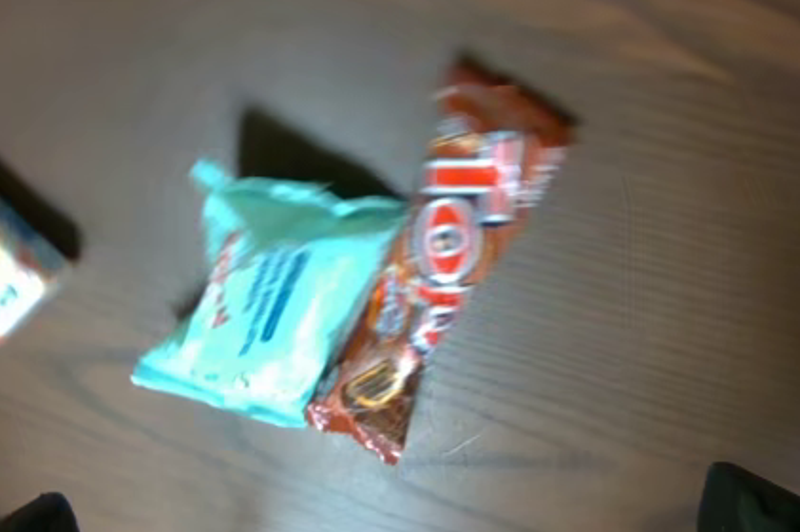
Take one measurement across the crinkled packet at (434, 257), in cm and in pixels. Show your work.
Real size ≈ 16.7 cm
Endpoints: (347, 432), (520, 87)
Apparent size = √((520 − 347)² + (432 − 87)²) = 386 px
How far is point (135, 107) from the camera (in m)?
0.254
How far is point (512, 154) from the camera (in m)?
0.221
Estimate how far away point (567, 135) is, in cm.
22.8
